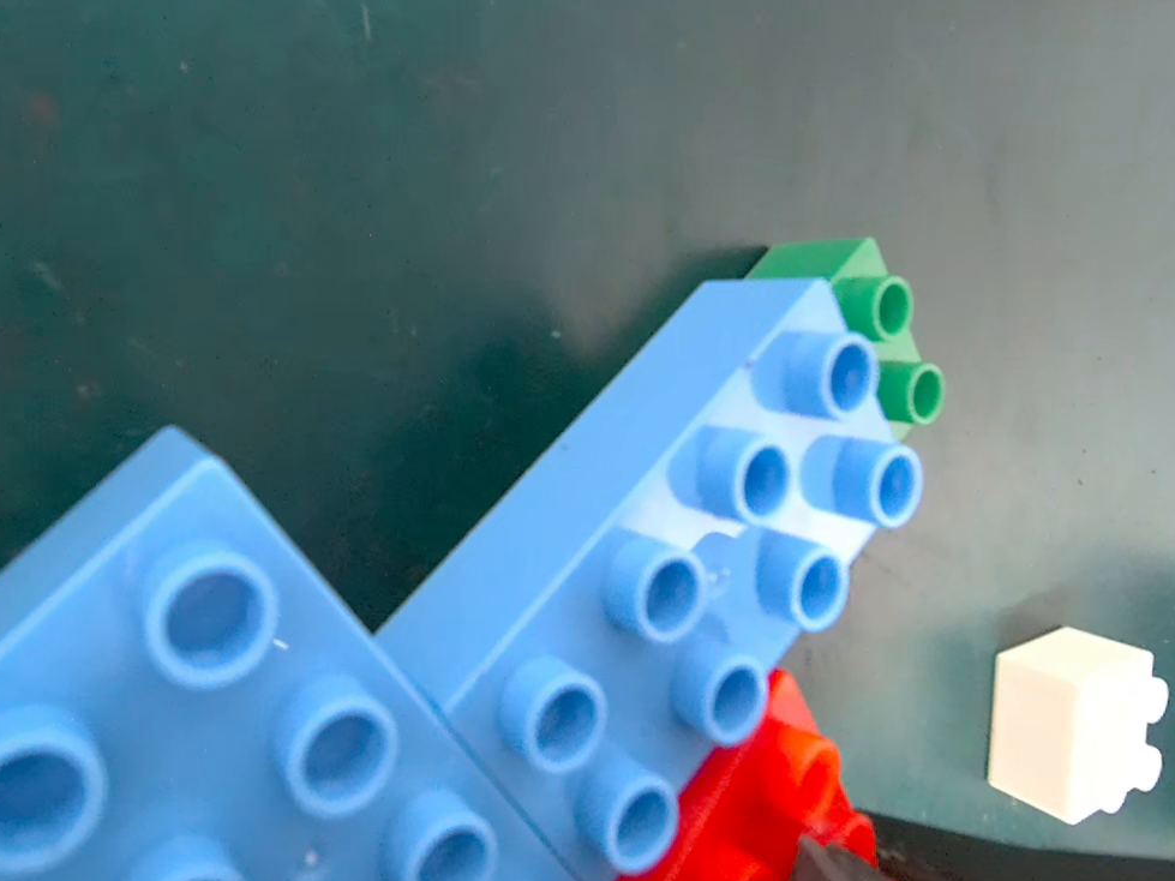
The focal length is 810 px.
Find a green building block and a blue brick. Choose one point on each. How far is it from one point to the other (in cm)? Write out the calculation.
Green building block: at (864, 303), depth ≈ 11.9 cm
Blue brick: at (153, 743), depth ≈ 6.6 cm
Difference across the image ≈ 9.4 cm
Depth difference = 11.9 − 6.6 = 5.3 cm
Total distance = √(difference across the image² + depth difference²) = √(9.4² + 5.3²) = 10.8 cm
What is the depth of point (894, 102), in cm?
14.9
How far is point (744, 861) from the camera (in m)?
0.10
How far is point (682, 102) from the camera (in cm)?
12.6
